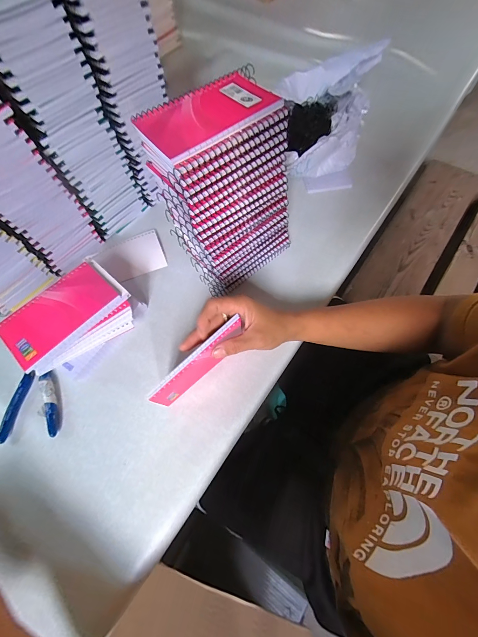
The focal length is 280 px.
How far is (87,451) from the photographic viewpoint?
0.336 metres

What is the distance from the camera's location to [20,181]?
331 millimetres

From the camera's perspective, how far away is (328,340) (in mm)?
363

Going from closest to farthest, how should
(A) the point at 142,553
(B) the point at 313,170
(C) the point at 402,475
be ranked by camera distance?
(C) the point at 402,475 < (A) the point at 142,553 < (B) the point at 313,170

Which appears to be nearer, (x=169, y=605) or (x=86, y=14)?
(x=86, y=14)

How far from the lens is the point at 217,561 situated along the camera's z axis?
0.783 m

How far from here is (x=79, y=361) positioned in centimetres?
35.8

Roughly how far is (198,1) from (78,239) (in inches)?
37.18

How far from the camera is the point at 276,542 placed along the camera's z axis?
421mm

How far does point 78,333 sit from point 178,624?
16.48 inches

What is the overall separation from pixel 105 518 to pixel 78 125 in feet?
1.537

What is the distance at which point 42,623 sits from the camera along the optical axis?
0.267m

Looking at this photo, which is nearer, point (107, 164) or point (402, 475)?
point (402, 475)

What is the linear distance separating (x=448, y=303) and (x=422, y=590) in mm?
288

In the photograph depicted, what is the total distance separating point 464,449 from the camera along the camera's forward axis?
0.654 feet

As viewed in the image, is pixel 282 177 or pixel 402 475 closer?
pixel 402 475

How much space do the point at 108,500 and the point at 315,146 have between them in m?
0.560

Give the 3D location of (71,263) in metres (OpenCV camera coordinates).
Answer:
(-0.272, -0.090, 0.448)

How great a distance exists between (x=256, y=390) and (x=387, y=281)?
0.986 meters

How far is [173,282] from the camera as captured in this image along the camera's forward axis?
1.403 feet

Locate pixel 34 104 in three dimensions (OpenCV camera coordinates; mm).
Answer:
(-226, -236, 304)

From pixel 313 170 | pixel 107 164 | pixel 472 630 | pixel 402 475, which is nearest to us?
pixel 472 630

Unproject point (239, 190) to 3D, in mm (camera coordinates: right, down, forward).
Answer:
(0, -143, 307)
